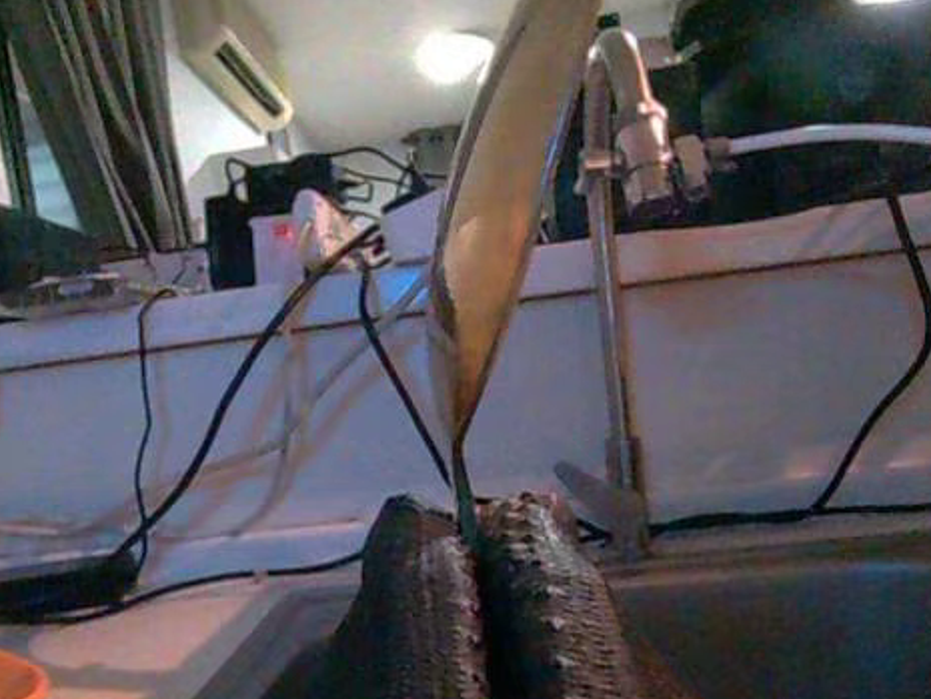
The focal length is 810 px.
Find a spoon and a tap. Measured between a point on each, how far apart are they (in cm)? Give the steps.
Spoon: at (503, 193), depth ≈ 9.8 cm
Tap: at (607, 261), depth ≈ 53.9 cm
Offset in the image plane ≈ 15.8 cm
Depth offset = 53.9 - 9.8 = 44.1 cm
Distance = √(offset in the image plane² + depth offset²) = √(15.8² + 44.1²) = 46.8 cm
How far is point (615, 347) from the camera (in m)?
0.548
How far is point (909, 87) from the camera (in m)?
0.585
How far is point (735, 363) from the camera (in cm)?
58.3
